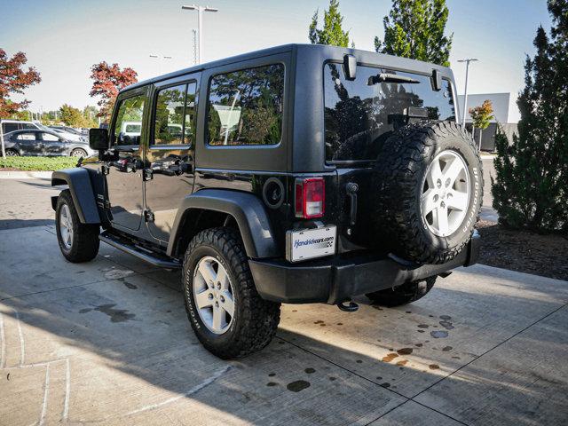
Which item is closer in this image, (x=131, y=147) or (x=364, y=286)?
(x=364, y=286)

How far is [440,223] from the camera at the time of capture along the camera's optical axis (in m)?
2.77

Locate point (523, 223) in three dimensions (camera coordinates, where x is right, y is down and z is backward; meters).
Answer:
(3.46, 0.15, -6.40)

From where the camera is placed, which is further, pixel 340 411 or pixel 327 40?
pixel 327 40

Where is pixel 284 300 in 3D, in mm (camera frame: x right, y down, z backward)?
(3, 498, -2520)

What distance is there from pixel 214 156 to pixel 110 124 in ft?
7.48

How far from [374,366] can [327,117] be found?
1654mm

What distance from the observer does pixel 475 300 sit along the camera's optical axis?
4.16 metres

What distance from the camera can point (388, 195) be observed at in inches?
102

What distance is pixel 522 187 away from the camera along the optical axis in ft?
20.6

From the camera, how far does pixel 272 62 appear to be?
8.88 feet

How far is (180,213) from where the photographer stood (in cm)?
320

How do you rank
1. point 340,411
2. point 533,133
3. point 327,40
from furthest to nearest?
1. point 327,40
2. point 533,133
3. point 340,411

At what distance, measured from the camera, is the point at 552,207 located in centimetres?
605

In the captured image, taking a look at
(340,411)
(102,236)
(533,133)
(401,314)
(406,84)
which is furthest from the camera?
(533,133)

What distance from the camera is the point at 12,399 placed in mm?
2539

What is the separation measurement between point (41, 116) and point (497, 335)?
7503 centimetres

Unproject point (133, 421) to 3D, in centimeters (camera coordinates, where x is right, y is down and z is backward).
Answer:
(-81, 111, -237)

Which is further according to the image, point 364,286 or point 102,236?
point 102,236

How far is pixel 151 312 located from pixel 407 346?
2.15 metres

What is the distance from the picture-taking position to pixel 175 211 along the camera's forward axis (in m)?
3.52

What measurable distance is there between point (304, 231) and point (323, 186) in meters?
0.28

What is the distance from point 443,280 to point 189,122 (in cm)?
314
